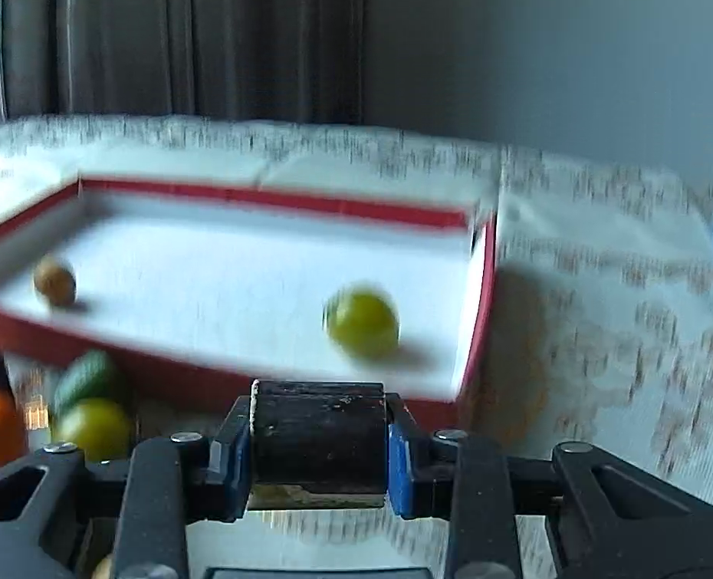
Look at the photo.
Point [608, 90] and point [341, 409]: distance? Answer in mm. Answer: My estimate is 1087 mm.
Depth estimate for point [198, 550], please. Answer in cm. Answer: 18.9 cm.
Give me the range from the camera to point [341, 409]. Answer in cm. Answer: It's roughly 11.8 cm from the lens.
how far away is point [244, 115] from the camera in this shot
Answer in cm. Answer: Around 109.9 cm.
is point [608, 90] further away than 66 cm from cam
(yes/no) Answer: Yes
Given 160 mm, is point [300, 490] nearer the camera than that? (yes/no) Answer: Yes
